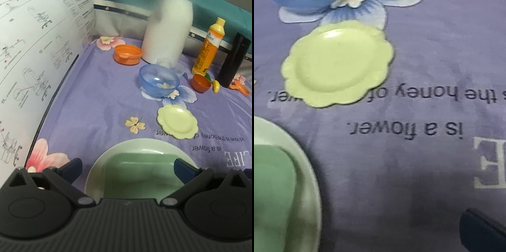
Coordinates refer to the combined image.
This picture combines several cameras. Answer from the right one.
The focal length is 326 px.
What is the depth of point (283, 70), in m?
0.284
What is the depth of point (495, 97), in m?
0.237
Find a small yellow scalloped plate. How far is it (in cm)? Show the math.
Location: (338, 67)
Edge pixels: (281, 75), (393, 53)
Size in pixels = sqrt((393 - 281)**2 + (75 - 53)**2) = 114 px
Physical size ~ 9.9 cm
Depth = focal length * physical size / size in pixels = 326 * 9.9 / 114 = 28.3 cm
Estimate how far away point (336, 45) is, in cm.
28.8
